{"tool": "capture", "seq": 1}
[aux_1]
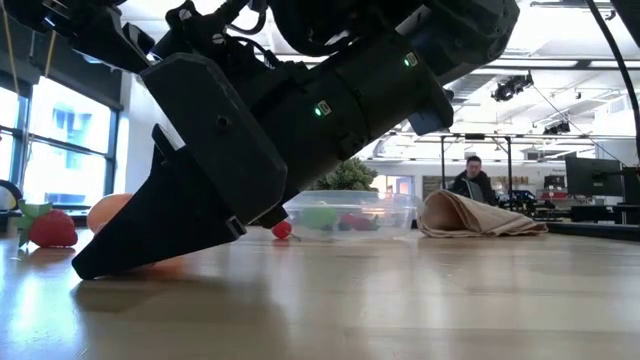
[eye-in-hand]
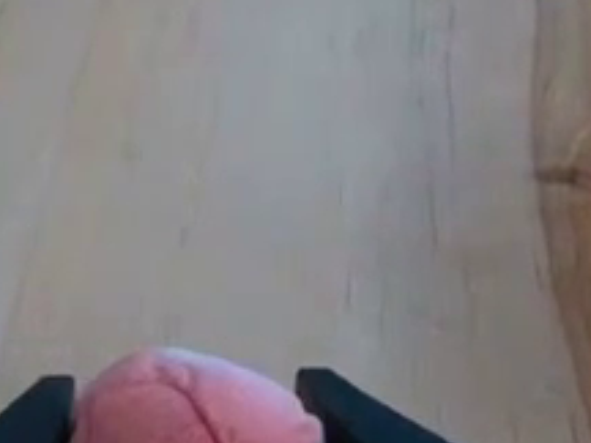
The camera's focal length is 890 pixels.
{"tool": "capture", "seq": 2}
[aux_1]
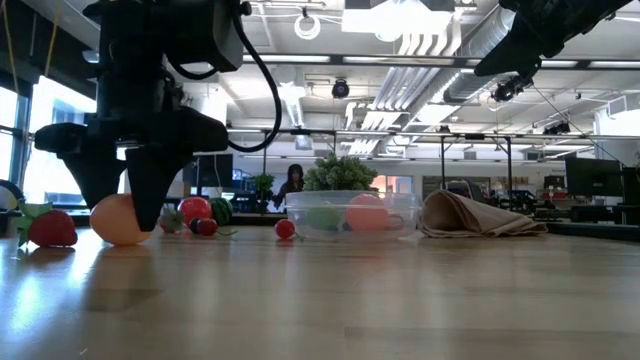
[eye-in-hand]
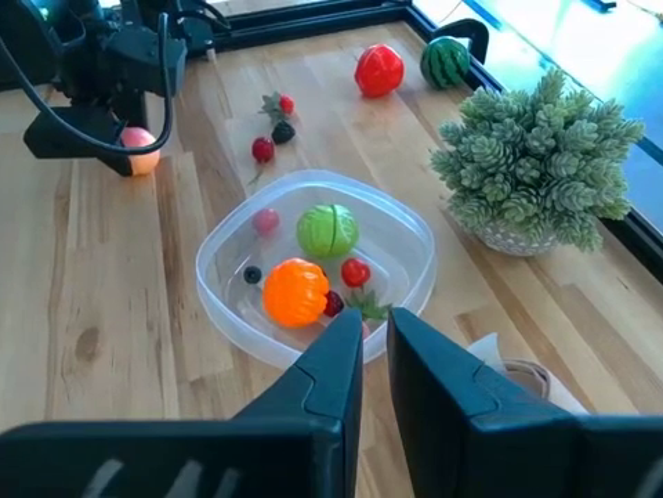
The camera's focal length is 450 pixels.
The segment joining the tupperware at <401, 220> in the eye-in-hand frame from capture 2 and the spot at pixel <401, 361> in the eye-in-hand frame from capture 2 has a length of 35.1 centimetres.
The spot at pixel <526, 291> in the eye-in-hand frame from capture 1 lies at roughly 13.3 centimetres from the camera.
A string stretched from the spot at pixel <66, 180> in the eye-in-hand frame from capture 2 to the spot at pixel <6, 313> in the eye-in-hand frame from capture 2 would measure 18.2 centimetres.
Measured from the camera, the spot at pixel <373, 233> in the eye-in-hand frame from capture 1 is 13.4 centimetres away.
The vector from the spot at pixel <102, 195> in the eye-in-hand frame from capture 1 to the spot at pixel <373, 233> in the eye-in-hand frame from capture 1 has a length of 4.0 centimetres.
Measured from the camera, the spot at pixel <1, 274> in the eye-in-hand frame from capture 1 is 12.0 centimetres away.
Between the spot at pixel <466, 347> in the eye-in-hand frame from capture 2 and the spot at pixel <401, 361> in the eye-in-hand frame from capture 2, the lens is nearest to the spot at pixel <401, 361> in the eye-in-hand frame from capture 2.
